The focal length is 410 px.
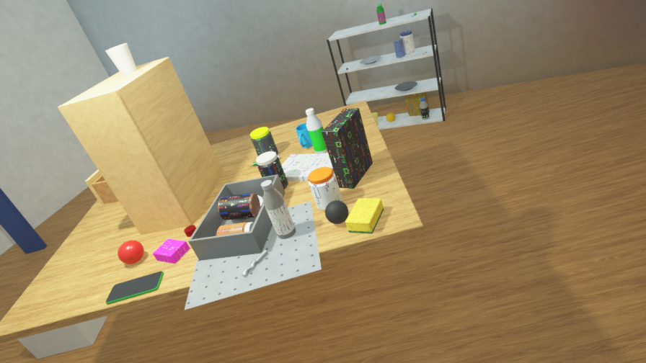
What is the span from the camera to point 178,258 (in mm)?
1216

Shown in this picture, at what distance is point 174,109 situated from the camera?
4.566 ft

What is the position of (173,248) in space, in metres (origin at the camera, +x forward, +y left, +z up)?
(1.221, 0.451, -0.203)

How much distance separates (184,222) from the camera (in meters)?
1.364

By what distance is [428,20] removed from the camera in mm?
2592

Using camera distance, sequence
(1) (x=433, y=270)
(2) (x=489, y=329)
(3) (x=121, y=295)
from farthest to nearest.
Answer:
(1) (x=433, y=270) → (2) (x=489, y=329) → (3) (x=121, y=295)

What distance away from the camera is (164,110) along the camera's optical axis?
52.62 inches

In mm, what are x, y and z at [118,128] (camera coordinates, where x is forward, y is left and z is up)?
(1194, 602, 156)

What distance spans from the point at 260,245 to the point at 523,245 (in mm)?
1209

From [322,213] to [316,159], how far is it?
0.328 meters

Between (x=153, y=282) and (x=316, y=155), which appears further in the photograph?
(x=316, y=155)

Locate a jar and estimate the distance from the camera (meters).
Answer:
[324, 186], 1.169 meters

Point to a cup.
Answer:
(122, 58)

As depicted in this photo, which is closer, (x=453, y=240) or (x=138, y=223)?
(x=138, y=223)

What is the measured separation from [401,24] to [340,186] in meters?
1.773

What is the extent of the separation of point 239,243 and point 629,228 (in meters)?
1.587

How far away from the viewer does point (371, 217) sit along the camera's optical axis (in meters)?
1.066

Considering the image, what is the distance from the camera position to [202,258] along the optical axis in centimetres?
117.8

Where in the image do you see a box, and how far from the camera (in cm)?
(171, 251), 121.4 cm

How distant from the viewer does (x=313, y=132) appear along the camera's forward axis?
1503 millimetres

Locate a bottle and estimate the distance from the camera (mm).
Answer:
(316, 132), 1500 mm
